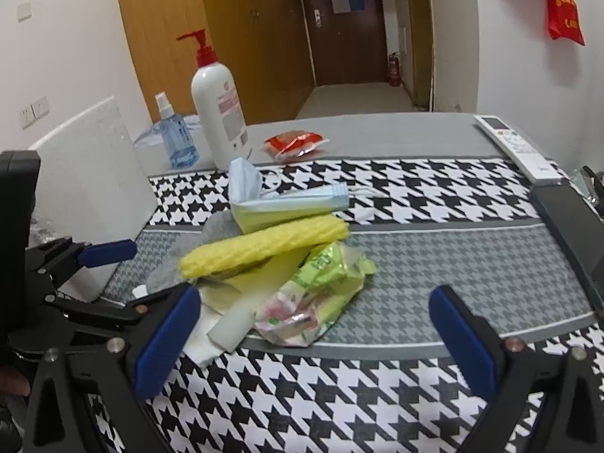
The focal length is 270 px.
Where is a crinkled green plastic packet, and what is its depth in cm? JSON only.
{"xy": [312, 299], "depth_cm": 16.1}
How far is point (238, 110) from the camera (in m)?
0.36
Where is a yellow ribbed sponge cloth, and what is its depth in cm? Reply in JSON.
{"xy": [238, 251], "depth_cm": 17.2}
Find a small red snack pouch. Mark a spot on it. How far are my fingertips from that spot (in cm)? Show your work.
Where the fingertips would meet: pixel (317, 282), depth ≈ 12.9 cm
Small red snack pouch: pixel (290, 145), depth ≈ 34.5 cm
Forward = object depth - fingertip depth = 34.5 - 12.9 = 21.6 cm
Right of the fingertips ≈ -3.2 cm
Down from the fingertips ≈ -11.7 cm
Distance = √(forward² + right² + down²) = √(21.6² + (-3.2)² + (-11.7)²) = 24.8 cm
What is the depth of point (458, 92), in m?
1.28
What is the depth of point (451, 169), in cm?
29.2
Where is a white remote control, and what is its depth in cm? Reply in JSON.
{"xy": [537, 169], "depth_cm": 24.0}
